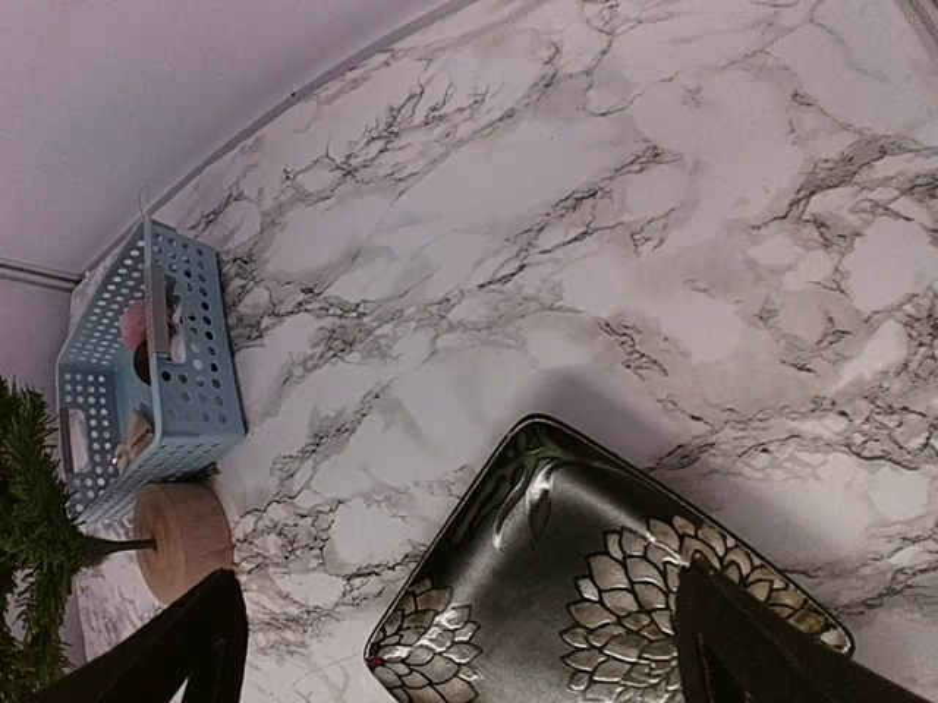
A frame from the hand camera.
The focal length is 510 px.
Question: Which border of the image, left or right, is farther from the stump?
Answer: Right.

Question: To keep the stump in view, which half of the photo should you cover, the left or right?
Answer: Right.

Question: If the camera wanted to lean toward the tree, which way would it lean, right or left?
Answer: Left.

